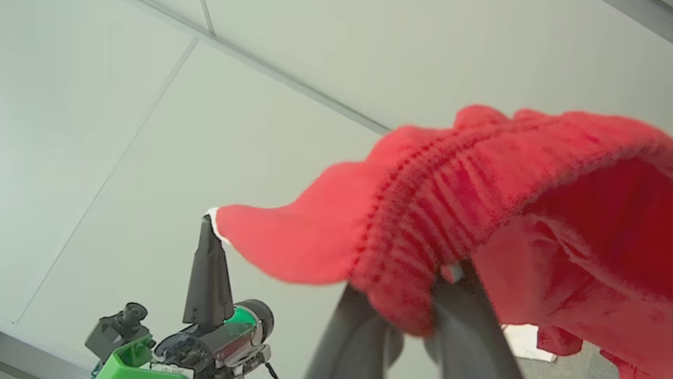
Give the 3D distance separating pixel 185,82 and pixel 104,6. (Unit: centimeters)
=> It's about 26.1 cm.
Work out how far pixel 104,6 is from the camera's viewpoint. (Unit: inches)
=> I'd estimate 47.2 in.
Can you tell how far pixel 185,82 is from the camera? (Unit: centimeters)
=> Somewhere near 119.4 cm.
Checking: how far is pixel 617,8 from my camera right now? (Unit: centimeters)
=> Estimated at 66.3 cm.
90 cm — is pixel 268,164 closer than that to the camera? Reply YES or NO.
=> NO
